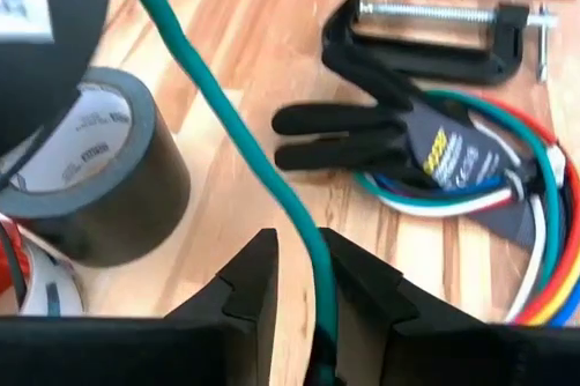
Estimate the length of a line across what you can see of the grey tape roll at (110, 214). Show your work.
Real size ≈ 9.2 cm
Opposite edges: (55, 245), (159, 114)
Size in the image = sqrt((159 - 55)^2 + (245 - 114)^2) = 167 px
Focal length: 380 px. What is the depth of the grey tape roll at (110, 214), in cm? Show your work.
Depth = focal length * real size / size in the image = 380 * 9.2 / 167 = 20.9 cm
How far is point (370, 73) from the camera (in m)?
0.253
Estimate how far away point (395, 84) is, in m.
0.246
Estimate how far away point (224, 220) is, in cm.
25.0
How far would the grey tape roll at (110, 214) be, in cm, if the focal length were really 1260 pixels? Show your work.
Depth = focal length * real size / size in the image = 1260 * 9.2 / 167 = 69.4 cm
